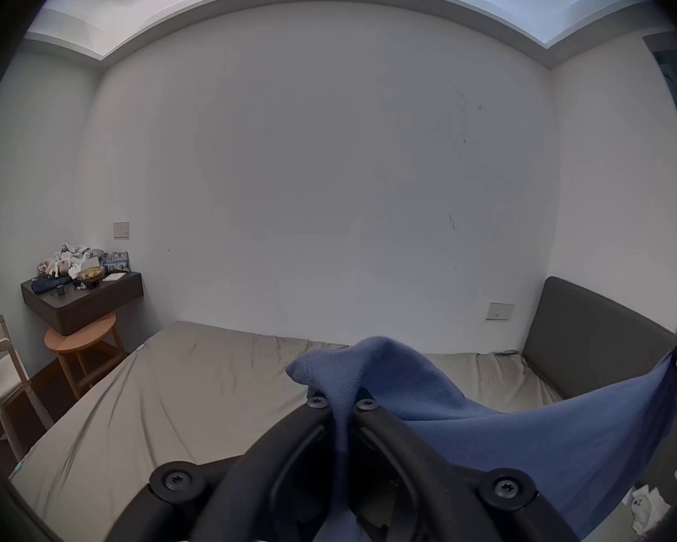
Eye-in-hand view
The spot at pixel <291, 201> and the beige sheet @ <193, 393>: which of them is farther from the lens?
spot at pixel <291, 201>
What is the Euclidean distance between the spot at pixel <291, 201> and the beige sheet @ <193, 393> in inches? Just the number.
32.9
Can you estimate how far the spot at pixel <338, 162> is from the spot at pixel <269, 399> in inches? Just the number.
37.1
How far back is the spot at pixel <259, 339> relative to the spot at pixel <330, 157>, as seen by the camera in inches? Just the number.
5.5
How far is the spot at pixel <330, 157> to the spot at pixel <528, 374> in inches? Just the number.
55.9
